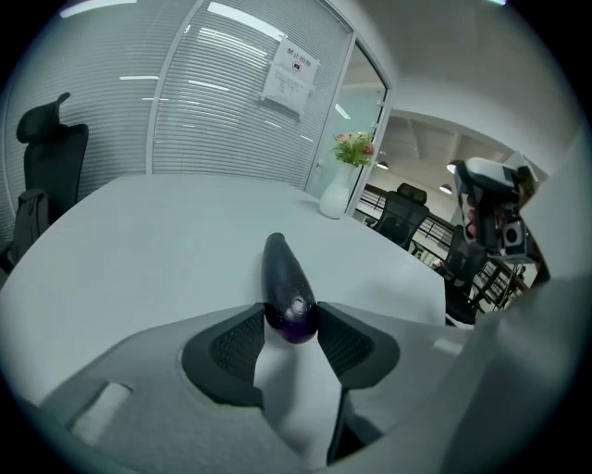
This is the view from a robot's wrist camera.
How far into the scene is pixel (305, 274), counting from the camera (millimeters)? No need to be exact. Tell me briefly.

Depth: 219 mm.

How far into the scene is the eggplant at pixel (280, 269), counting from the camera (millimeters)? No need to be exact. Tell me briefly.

Depth: 111 mm.

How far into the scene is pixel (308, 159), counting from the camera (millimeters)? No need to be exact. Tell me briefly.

Depth: 1063 mm.

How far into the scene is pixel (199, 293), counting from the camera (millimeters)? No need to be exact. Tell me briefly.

Depth: 141 mm.

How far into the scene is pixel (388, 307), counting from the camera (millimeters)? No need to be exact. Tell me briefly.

Depth: 192 mm.

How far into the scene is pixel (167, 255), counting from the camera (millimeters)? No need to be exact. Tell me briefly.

Depth: 167 mm.

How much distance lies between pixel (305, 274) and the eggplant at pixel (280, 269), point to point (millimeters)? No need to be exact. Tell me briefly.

roughly 117 mm

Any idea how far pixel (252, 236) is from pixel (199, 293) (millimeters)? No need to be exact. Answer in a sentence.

That's roughly 152 mm.

